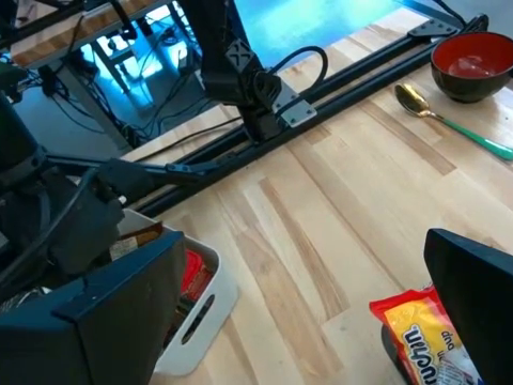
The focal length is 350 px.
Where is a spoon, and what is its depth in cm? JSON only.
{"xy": [409, 99], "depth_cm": 53.3}
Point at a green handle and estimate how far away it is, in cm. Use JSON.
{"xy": [504, 153], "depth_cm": 45.0}
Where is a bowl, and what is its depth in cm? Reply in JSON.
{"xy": [477, 57], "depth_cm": 51.8}
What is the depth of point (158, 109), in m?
2.020
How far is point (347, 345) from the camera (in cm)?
36.5
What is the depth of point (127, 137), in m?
1.605
